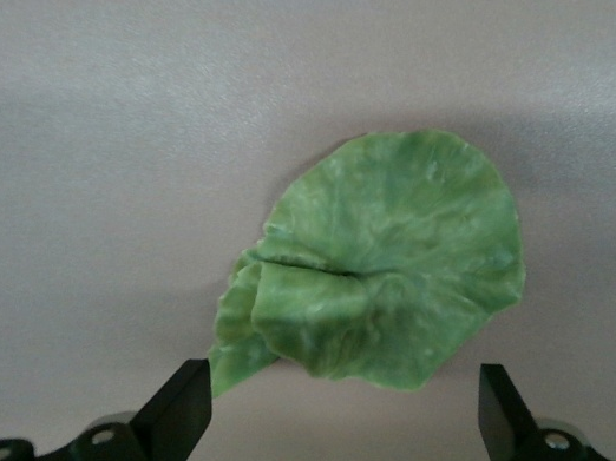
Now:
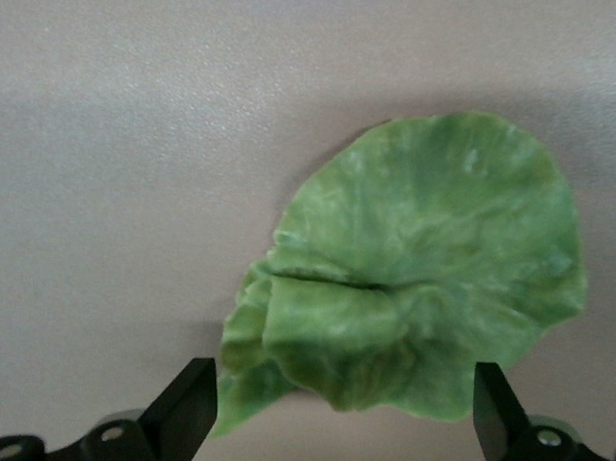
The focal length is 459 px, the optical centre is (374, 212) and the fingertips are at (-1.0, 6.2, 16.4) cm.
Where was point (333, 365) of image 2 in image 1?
[311, 338]
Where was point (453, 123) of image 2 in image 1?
[418, 139]
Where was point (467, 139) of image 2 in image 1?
[429, 153]
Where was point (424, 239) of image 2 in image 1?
[391, 235]
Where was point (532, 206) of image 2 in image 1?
[481, 211]
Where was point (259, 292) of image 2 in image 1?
[249, 276]
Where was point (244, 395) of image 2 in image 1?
[233, 364]
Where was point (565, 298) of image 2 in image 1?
[507, 289]
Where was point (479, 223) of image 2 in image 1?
[437, 223]
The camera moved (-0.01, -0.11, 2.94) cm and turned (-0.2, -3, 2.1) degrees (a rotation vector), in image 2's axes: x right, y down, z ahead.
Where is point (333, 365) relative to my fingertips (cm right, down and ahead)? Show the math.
Same point in image 1: (311, 338)
Lens distortion: small
Without the rotation = (311, 338) rotated by (0.2, 3, -2.1) degrees = (340, 337)
Shift in y = 337 − 365 = -28 px
Pixels from centre = 337 − 212 = 125 px
Depth = (focal length × move down − pixels from centre × move ahead) ÷ shift = (459 × (-0.11) − 125 × 2.94) ÷ (-28) = (-50.49 − 367.5) ÷ (-28) = -417.99 ÷ (-28) = 14.9 cm
Right of the camera = (x − centre x) × depth ÷ focal length = (333 − 374) × 14.9 ÷ 459 = -1.3 cm
Down from the camera = (y − centre y) × depth ÷ focal length = (365 − 212) × 14.9 ÷ 459 = 5.0 cm
Offset = (right, down, depth) − fingertips = (-1.3, 5.0, 14.9) − (-1.0, 6.2, 16.4) = (-0.3, -1.2, -1.5) cm
Between the fingers? maybe
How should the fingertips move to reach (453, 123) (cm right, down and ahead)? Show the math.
Same point in image 1: (418, 139)
Lens distortion: small
Without the rotation = (418, 139) rotated by (0.2, 3, -2.1) degrees = (440, 135)
Shift in x = 440 − 453 = -13 px
Pixels from centre = 440 − 374 = 66 px
Depth = (focal length × move right − pixels from centre × move ahead) ÷ shift = (459 × (-0.01) − 66 × 2.94) ÷ (-13) = (-4.59 − 194.04) ÷ (-13) = -198.63 ÷ (-13) = 15.3 cm
Right of the camera = (x − centre x) × depth ÷ focal length = (453 − 374) × 15.3 ÷ 459 = 2.6 cm
Down from the camera = (y − centre y) × depth ÷ focal length = (123 − 212) × 15.3 ÷ 459 = -3.0 cm
Offset = (right, down, depth) − fingertips = (2.6, -3.0, 15.3) − (-1.0, 6.2, 16.4) = (3.6, -9.2, -1.1) cm
Between the fingers? no
